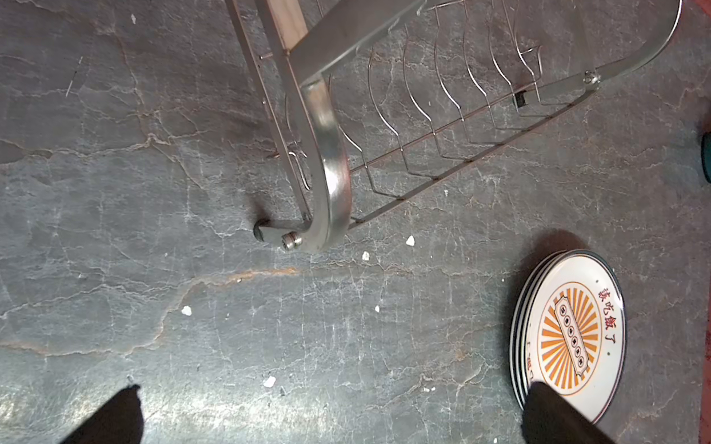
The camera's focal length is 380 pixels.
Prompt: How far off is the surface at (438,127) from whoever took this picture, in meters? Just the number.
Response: 0.364

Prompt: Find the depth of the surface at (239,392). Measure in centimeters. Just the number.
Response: 27.9

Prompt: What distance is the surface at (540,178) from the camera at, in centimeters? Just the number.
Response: 44.2

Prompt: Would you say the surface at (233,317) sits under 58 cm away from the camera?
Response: Yes.

